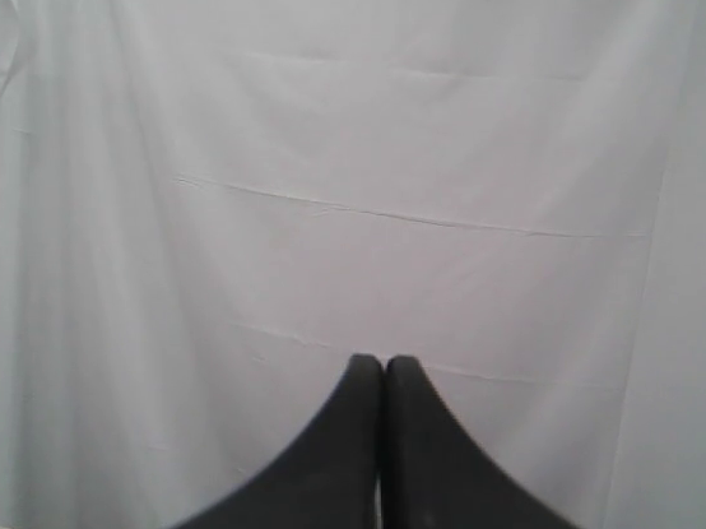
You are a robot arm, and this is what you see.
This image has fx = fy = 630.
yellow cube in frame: NO.
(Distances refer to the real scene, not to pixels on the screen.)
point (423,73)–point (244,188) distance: 369mm.
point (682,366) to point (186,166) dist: 880mm.
